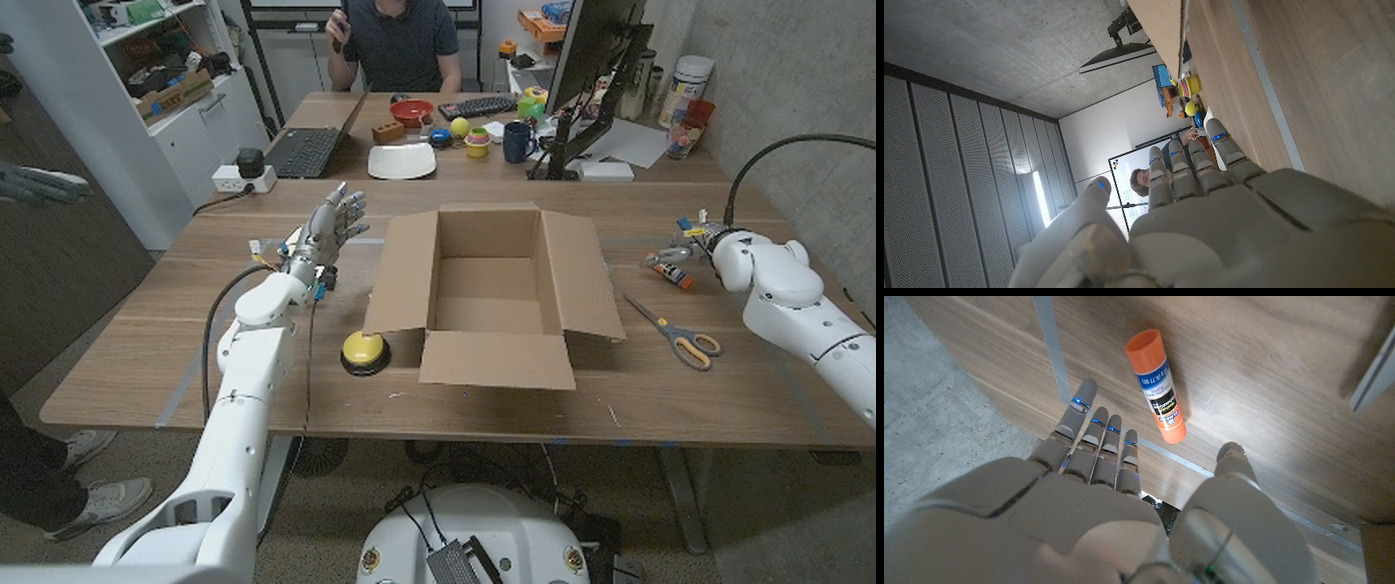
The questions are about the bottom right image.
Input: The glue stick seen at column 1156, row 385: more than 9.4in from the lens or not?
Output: no
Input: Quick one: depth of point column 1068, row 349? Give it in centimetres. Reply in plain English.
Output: The camera sees point column 1068, row 349 at a depth of 18.0cm.
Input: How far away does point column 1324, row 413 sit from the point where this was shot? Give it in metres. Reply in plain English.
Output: In camera coordinates, point column 1324, row 413 has a depth of 0.129m.
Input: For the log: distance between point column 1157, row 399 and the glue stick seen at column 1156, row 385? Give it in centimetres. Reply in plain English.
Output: Point column 1157, row 399 and the glue stick seen at column 1156, row 385 are 1.3cm apart.
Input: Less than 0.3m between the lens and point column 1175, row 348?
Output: yes
